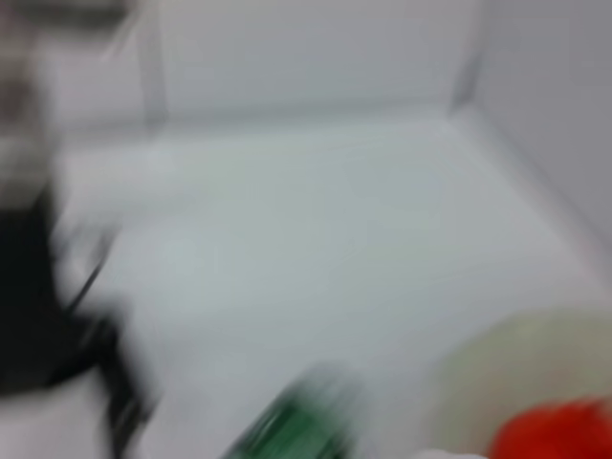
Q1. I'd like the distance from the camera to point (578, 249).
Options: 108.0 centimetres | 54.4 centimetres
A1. 54.4 centimetres

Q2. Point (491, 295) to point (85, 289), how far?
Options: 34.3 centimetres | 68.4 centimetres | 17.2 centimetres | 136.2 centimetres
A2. 34.3 centimetres

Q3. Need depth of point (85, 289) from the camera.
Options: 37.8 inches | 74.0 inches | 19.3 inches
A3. 19.3 inches

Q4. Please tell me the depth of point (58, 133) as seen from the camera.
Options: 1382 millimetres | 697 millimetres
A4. 697 millimetres

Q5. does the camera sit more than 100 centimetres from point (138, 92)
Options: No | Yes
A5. No

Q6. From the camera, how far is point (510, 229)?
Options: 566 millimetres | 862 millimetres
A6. 566 millimetres

